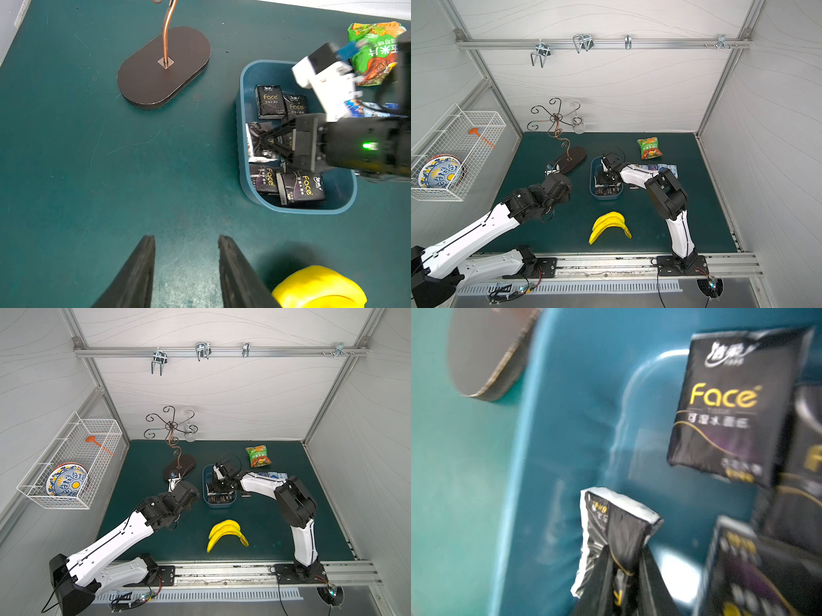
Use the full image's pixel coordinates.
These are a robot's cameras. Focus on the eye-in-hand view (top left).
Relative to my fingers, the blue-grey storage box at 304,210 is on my right.
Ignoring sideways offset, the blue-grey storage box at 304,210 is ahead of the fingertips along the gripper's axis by 11.0 cm.
